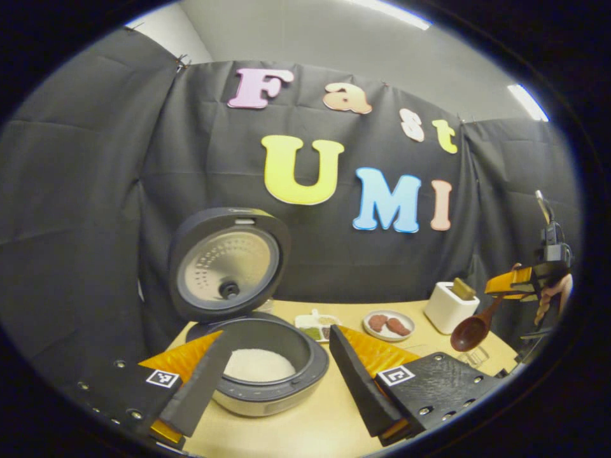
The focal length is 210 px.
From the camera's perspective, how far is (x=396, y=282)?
96.6 cm

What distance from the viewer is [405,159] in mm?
880

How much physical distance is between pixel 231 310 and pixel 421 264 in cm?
100.8

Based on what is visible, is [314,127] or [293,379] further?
[314,127]

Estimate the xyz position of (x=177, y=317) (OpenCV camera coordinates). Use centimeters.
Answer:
(-60.9, 49.1, 75.4)

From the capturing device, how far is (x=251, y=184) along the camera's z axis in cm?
77.3

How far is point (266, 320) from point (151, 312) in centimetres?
76.9

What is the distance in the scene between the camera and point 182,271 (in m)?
0.277

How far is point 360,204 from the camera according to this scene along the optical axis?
2.895 ft

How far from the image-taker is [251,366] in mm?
335

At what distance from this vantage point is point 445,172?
942 millimetres

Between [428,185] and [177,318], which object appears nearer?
[177,318]

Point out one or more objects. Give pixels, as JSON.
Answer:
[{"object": "clear glass dish", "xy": [475, 356]}, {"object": "rice cooker", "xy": [266, 381]}, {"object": "dark wooden spoon", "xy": [471, 331]}]

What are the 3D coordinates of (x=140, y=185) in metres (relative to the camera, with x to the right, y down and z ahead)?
(-0.686, -0.220, 0.629)

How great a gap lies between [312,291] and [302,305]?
110 mm

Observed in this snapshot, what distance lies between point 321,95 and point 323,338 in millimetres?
1154

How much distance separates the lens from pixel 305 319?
0.669 m

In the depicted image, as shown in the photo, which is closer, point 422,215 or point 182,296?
point 182,296
